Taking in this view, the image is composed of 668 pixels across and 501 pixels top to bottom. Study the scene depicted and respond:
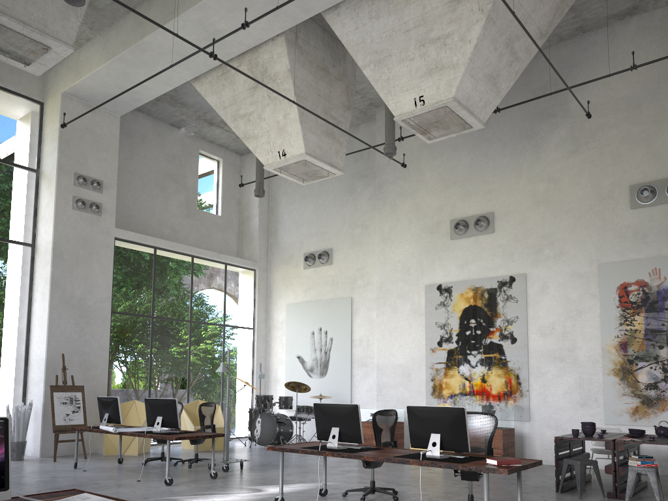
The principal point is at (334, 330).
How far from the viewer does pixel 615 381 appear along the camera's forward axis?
34.7ft

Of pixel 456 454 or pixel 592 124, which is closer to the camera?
pixel 456 454

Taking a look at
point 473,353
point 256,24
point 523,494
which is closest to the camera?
point 523,494

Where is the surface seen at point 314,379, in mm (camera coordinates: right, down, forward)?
(-526, 1360, 15651)

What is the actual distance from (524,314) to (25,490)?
30.8ft

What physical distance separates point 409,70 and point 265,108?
10.2 feet

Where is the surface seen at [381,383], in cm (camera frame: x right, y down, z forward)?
(114, 128, 1380)

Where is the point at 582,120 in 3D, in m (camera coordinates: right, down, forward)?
(4.92, -4.16, 11.37)

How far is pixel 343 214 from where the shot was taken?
51.0 feet

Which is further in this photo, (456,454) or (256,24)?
(256,24)

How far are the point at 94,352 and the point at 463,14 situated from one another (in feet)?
32.3

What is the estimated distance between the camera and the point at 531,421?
11485mm

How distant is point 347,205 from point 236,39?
5.77 m

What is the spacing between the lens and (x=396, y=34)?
923 cm

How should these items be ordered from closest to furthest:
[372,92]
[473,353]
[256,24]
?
[256,24], [473,353], [372,92]

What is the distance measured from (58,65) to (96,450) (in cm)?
854

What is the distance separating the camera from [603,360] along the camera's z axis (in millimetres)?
10732

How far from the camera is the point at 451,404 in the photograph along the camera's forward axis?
41.3 ft

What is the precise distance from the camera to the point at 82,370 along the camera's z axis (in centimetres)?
1247

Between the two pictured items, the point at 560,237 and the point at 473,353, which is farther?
the point at 473,353

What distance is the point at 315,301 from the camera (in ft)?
52.1

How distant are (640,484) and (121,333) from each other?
25.5 metres

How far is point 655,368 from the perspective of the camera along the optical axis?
33.4ft
